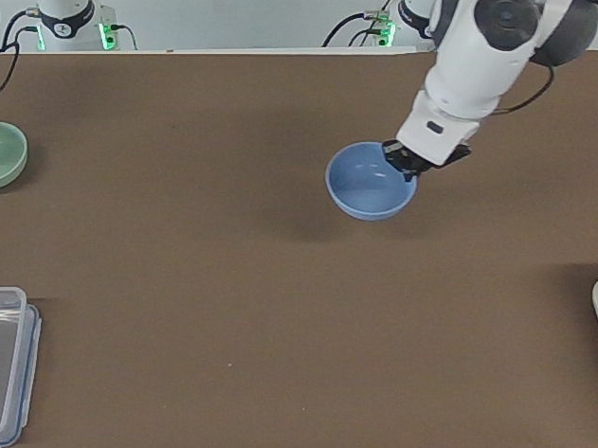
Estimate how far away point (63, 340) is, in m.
0.88
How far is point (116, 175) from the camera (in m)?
1.06
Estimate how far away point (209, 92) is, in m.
1.18
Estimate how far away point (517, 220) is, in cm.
101.9
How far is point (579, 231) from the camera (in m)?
1.01
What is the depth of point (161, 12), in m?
1.94
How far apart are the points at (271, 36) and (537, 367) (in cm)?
143.2
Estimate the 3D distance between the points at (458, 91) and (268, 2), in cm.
136.3
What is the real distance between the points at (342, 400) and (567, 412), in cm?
32.2
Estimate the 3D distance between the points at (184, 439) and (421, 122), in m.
0.53
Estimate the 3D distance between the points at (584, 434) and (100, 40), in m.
1.19
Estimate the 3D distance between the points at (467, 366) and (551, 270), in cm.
23.3
